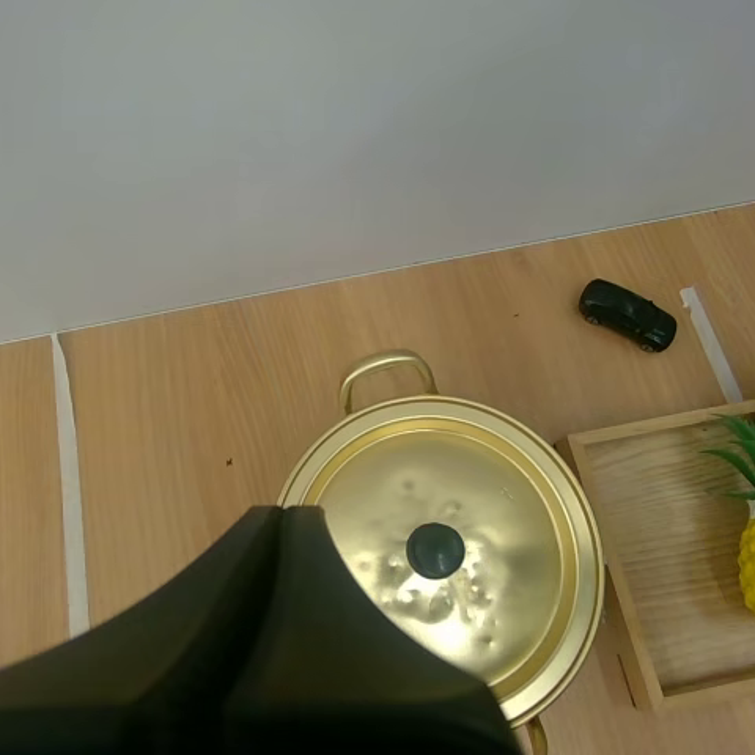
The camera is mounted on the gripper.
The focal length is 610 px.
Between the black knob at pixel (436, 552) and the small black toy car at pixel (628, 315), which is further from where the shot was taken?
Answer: the small black toy car
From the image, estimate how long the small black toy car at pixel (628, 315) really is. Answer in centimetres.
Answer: ~6.9 cm
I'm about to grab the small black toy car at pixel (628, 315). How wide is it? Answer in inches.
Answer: ~1.2 in
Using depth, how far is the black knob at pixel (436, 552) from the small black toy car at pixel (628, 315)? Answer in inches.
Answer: ~9.0 in
